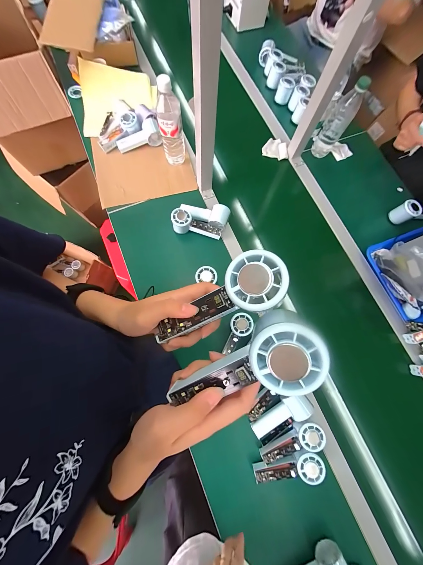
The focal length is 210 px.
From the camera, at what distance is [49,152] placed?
96.2 centimetres

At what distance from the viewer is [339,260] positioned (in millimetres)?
719

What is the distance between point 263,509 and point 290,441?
8.60 inches

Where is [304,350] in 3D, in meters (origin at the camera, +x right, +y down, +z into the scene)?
(0.069, 0.050, 0.152)

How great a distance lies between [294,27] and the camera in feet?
3.811

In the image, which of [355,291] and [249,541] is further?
[355,291]

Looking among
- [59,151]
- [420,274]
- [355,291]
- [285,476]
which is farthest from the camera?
[59,151]

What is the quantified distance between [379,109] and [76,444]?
200.0cm

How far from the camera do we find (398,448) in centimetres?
62.5

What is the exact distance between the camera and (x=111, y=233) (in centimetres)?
79.2

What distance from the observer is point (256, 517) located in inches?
19.77

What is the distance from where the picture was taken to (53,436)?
176mm

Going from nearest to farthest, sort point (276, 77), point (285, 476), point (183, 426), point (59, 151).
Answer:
point (183, 426) → point (285, 476) → point (276, 77) → point (59, 151)

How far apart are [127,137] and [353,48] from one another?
0.605 m

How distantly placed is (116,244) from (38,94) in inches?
21.75

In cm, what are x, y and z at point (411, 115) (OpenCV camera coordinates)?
(61.3, -51.1, 63.2)

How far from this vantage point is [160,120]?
0.531m

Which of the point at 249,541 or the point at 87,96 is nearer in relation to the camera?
the point at 249,541

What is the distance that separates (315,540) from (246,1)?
1.685 m

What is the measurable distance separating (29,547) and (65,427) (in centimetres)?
6.7

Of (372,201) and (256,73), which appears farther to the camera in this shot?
(256,73)

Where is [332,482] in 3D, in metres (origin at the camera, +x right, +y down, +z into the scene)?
(0.290, 0.481, 0.495)

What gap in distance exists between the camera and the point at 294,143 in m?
0.666
